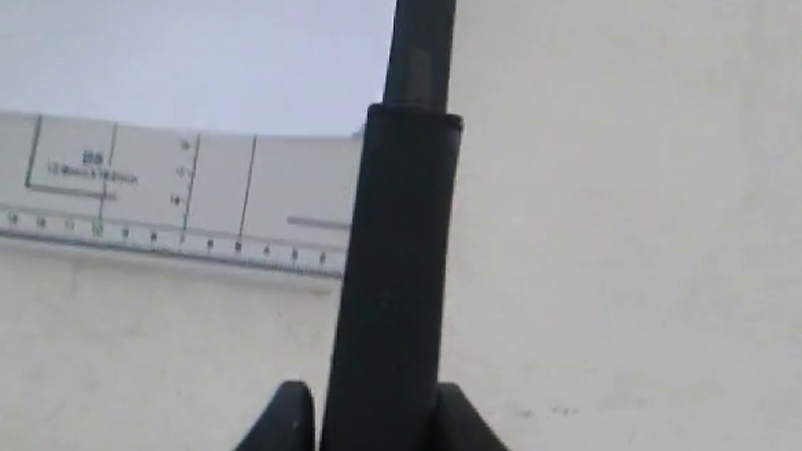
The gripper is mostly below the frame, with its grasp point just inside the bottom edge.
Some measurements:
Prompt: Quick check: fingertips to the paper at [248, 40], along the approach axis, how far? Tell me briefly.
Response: I'd say 15.3 cm.

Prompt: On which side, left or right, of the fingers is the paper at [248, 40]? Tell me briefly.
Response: Left, as far as I can tell.

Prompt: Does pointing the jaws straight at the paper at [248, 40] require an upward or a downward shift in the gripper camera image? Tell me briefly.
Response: Up in the wrist-cam view.

